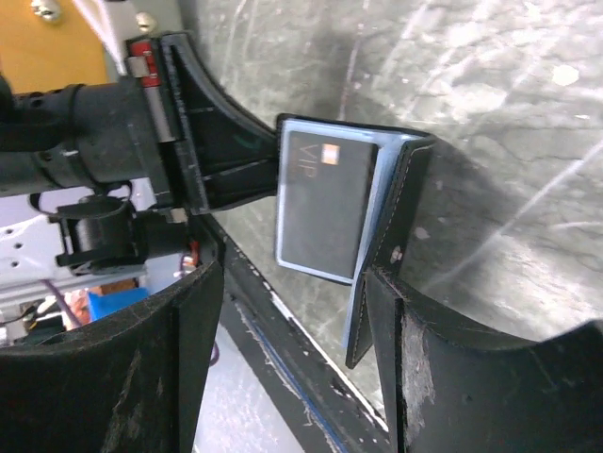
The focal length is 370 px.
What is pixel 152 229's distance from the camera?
0.442 meters

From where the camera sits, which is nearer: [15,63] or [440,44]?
[440,44]

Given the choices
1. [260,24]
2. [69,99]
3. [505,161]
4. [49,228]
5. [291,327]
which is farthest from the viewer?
[49,228]

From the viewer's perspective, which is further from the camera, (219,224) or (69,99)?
(219,224)

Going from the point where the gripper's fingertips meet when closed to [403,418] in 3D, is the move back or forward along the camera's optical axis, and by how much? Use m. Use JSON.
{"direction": "back", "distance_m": 0.068}

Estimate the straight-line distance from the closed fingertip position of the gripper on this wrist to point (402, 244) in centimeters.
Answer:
7.7

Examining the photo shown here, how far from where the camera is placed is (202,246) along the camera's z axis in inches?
18.11

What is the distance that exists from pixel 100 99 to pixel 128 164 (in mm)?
36

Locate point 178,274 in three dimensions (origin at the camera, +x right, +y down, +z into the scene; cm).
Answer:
(-20.0, 7.7, 56.8)

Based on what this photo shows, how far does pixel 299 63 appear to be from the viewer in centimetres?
26.5

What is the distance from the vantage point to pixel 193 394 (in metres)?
0.100

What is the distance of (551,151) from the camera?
14.4 centimetres

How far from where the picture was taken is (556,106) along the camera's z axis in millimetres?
141

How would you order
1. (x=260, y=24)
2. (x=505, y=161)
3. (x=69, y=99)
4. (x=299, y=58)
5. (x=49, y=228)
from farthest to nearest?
(x=49, y=228) → (x=260, y=24) → (x=299, y=58) → (x=69, y=99) → (x=505, y=161)

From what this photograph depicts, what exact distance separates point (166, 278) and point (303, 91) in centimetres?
51.5

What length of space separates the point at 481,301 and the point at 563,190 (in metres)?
0.064

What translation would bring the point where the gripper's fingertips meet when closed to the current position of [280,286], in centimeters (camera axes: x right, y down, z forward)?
(-2.3, 4.0, 18.7)

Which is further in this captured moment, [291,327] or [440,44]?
[291,327]

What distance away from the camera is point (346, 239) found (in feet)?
0.729

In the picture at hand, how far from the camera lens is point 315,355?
0.304 m

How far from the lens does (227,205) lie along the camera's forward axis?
233 mm

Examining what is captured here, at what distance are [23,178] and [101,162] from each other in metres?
0.043

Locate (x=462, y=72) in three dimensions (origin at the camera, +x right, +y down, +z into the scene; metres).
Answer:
(0.071, -0.070, 0.169)

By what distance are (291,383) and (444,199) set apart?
0.232m

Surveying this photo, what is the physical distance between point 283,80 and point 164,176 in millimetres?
131

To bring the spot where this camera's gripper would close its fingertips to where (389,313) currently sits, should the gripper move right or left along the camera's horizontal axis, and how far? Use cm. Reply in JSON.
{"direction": "right", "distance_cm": 2.3}

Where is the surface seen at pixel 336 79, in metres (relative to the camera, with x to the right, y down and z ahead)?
(0.018, -0.092, 0.236)
